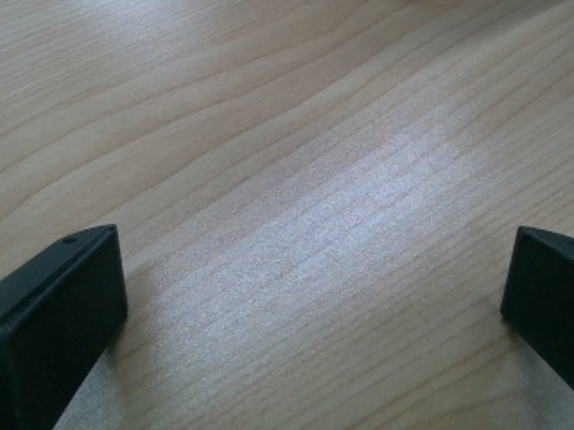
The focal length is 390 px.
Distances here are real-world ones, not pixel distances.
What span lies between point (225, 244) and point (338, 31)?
0.091 metres

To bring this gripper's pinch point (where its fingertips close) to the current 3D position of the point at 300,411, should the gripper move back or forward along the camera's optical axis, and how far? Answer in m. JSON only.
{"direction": "back", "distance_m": 0.025}

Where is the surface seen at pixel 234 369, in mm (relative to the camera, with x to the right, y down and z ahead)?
(-13, 37, 93)

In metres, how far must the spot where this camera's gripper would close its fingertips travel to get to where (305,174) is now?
0.020

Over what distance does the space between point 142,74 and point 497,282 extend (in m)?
0.127

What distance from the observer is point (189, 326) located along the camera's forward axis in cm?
9.7

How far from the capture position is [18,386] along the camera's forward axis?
53 mm

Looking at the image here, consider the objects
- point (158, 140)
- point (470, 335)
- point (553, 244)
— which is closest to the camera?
point (553, 244)

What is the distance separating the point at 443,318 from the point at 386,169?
0.045 meters

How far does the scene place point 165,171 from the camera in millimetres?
116

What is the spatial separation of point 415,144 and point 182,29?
9.4 centimetres

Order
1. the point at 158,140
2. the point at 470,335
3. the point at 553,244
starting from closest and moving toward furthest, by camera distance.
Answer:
the point at 553,244, the point at 470,335, the point at 158,140

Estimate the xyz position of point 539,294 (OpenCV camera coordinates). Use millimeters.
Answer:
(50, 16, 77)

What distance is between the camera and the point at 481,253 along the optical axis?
0.106 metres

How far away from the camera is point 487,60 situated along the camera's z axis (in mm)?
137

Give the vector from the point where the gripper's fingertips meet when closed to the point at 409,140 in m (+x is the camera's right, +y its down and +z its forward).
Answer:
(0.031, -0.031, 0.008)

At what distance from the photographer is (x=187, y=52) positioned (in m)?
0.137

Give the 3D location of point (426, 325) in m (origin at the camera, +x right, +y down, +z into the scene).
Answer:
(0.035, 0.028, 0.098)

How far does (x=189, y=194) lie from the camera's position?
0.113m

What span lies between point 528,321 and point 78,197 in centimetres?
11.8

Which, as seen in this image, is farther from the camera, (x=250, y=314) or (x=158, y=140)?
(x=158, y=140)

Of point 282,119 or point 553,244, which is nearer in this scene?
point 553,244

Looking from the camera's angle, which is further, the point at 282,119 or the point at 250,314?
the point at 282,119

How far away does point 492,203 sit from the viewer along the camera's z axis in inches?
4.43

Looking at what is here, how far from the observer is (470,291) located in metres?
0.102

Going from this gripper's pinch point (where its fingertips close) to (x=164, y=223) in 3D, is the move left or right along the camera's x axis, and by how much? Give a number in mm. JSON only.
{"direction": "left", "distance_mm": 42}

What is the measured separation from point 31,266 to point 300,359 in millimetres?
61
